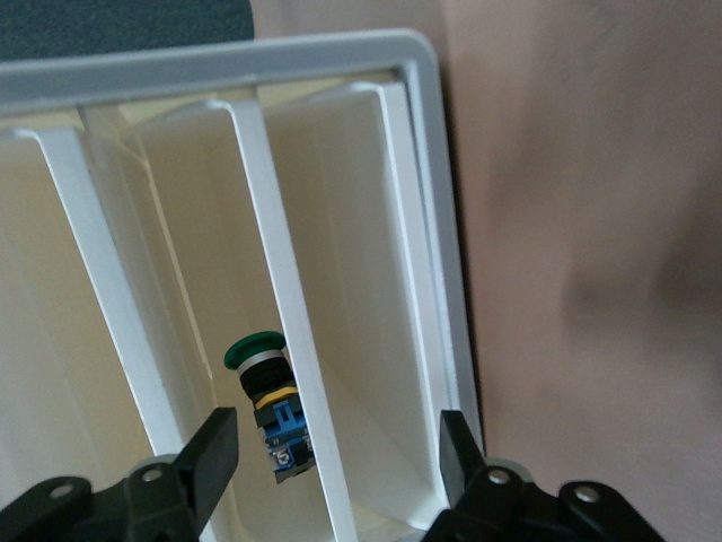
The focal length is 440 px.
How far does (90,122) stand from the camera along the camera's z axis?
159mm

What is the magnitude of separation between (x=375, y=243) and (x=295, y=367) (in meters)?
0.089

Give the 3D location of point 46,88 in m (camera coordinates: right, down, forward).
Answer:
(-0.105, -0.062, 0.143)

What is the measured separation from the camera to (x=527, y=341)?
0.192 meters

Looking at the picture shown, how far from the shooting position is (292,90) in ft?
0.602

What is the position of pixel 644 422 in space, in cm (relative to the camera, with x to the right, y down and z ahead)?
(9.4, 4.9, 14.5)

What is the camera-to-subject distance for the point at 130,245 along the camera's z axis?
0.629 ft

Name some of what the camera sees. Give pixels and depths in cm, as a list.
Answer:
- button (269, 400): 23.7 cm

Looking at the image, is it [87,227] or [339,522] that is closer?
[87,227]

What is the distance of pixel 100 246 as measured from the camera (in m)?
0.160

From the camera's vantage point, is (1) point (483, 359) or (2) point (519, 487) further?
(1) point (483, 359)

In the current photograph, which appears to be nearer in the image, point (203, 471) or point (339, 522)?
point (203, 471)

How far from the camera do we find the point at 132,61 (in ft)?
0.491

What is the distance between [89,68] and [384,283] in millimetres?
172

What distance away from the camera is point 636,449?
0.494 feet

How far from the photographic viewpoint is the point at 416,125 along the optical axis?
20.2cm

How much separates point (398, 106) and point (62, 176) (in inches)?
5.38
